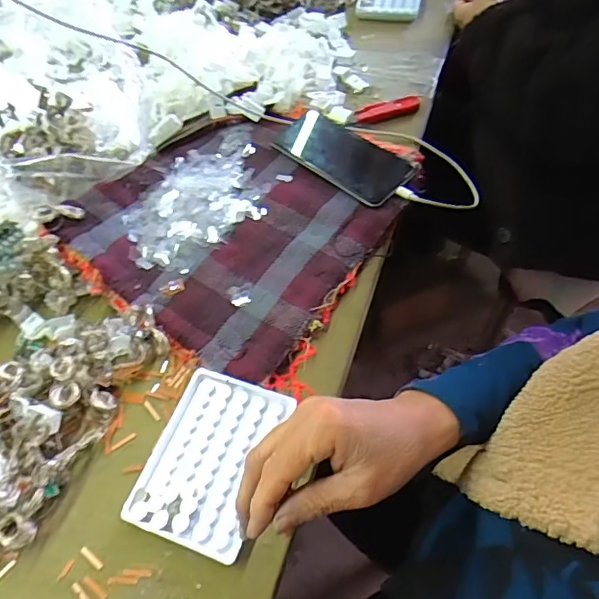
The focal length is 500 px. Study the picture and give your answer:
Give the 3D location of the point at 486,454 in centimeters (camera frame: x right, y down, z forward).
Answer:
(12.6, 10.5, 33.7)

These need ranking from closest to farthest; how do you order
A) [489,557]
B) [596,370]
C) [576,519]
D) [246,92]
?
[576,519] → [596,370] → [489,557] → [246,92]

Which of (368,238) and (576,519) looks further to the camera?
(368,238)

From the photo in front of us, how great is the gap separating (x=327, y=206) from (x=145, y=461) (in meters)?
0.30

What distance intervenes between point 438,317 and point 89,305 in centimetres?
96.9

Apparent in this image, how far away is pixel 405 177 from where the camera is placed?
1.752 feet

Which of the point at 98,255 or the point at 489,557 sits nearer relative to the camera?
the point at 489,557

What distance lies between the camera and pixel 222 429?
1.337 feet

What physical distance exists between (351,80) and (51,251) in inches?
17.56

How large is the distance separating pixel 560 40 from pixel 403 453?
1.799 ft

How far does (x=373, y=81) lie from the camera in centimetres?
68.1

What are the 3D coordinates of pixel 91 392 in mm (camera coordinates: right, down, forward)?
(-178, 79, 426)

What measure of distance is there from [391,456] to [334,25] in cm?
70.4

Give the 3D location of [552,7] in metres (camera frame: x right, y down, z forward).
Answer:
(0.309, -0.357, 0.609)

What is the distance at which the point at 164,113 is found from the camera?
25.16 inches

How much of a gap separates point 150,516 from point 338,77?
58.4cm

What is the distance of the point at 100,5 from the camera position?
851mm

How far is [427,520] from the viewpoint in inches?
18.70

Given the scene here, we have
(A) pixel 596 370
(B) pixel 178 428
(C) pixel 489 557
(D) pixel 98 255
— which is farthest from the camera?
(D) pixel 98 255

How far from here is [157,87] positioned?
720mm

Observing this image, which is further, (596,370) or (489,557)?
(489,557)

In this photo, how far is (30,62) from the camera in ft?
2.42

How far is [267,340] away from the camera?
0.44 metres
